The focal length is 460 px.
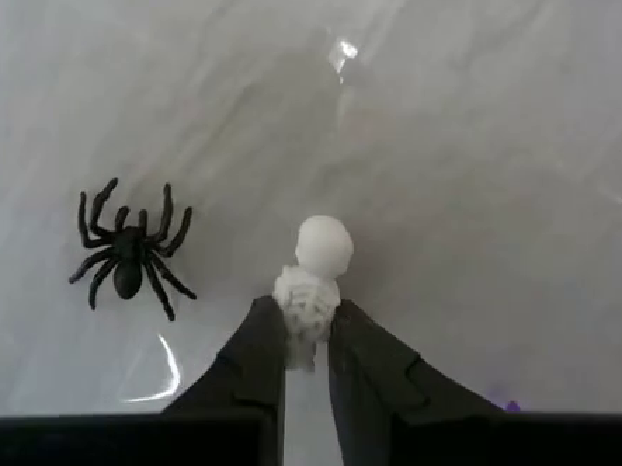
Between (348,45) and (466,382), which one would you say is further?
(466,382)

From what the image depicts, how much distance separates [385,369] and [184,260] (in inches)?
2.07

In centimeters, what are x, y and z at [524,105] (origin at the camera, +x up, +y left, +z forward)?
(2.7, -4.6, 10.3)

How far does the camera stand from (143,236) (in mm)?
98

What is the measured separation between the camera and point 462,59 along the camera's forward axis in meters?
0.10

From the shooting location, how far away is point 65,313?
102 mm

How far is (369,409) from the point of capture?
0.07 m

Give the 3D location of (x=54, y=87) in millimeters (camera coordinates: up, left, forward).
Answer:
(30, 53, 89)

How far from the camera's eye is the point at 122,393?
0.11 metres

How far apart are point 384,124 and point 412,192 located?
0.02m

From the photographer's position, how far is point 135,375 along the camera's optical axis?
0.11m

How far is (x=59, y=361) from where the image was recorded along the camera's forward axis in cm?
10.5

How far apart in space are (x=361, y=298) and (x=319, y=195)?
2.7 cm

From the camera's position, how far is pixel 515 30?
0.323 feet

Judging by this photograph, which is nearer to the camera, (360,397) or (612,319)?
(360,397)

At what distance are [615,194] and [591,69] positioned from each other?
0.095 feet

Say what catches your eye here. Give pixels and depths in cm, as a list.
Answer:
- black plastic spider [131, 254]: 9.7 cm
